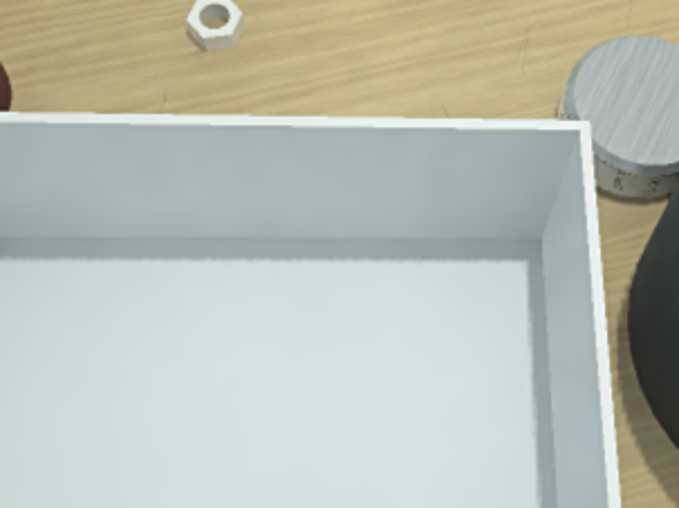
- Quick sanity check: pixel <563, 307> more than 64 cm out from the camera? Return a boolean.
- False
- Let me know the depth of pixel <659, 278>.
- Around 46.3 cm
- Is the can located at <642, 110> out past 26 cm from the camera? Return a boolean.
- True
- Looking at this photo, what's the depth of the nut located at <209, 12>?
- Around 60.6 cm
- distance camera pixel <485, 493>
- Around 50.4 cm
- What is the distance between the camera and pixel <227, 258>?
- Around 55.4 cm
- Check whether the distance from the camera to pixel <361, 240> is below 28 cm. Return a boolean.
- False
